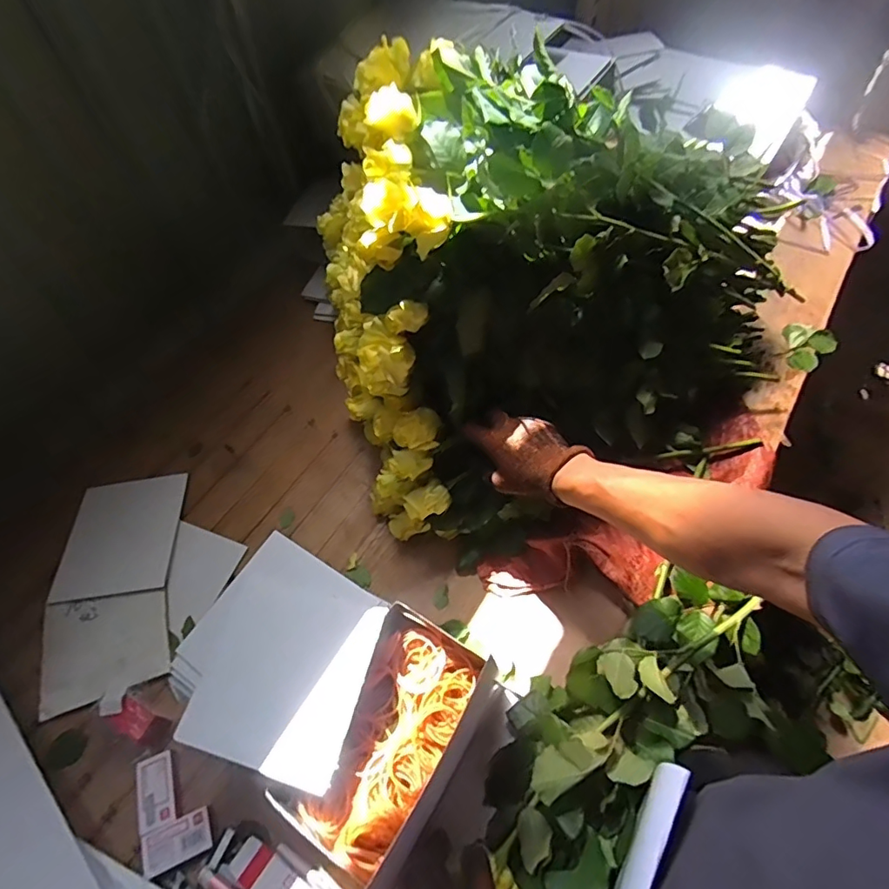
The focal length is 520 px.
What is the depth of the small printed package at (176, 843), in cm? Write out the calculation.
Opposite edges: (142, 860), (210, 826)
True span ≈ 7.7 cm
Span in pixels = √((210 − 142)² + (860 − 826)²) = 76 px
Depth = focal length × true span ÷ span in pixels = 520 × 7.7 ÷ 76 = 52.7 cm
